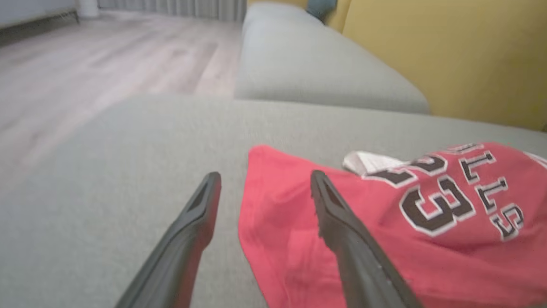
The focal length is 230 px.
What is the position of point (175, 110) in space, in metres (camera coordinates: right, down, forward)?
(-0.161, -0.072, 0.374)

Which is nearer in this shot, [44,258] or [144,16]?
[44,258]

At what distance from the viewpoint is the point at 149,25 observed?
255.2cm

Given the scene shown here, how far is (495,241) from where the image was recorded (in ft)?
0.65

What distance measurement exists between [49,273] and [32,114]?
1.20 meters

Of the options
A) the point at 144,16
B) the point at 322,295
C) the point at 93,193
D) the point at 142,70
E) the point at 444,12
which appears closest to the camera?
the point at 322,295

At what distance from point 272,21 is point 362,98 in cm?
93.4

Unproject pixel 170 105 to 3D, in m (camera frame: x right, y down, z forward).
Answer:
(-0.175, -0.083, 0.388)

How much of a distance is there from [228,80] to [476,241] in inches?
59.65

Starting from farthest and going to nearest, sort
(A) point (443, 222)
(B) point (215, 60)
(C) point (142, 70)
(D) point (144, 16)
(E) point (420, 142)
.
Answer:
(D) point (144, 16), (B) point (215, 60), (C) point (142, 70), (E) point (420, 142), (A) point (443, 222)

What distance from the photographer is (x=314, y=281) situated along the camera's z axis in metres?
0.15

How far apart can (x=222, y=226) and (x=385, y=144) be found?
0.27m

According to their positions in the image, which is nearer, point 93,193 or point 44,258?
point 44,258

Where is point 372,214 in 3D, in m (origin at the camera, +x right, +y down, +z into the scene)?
(0.078, 0.048, 0.184)

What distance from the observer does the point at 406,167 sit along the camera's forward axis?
22.4 cm

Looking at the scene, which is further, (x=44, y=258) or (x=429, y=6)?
(x=429, y=6)

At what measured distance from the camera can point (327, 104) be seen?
0.63 m

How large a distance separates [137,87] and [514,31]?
1.52 metres

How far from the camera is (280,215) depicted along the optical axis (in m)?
0.20

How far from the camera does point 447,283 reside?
6.34 inches

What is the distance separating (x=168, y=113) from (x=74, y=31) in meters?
2.59

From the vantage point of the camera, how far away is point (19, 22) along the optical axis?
1626 millimetres

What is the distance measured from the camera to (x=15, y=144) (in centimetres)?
77.3
